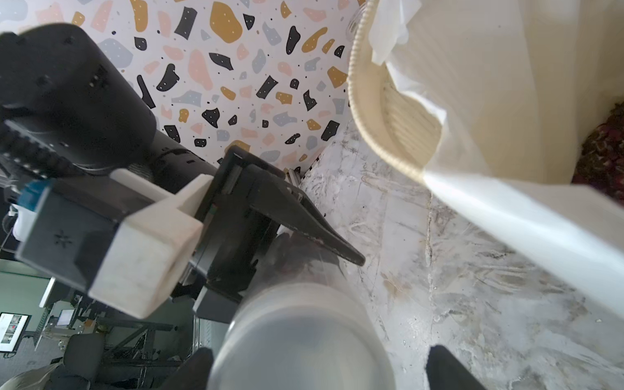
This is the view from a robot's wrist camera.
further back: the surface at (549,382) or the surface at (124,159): The surface at (549,382).
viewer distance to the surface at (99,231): 0.089 m.
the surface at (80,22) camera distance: 0.504 m.
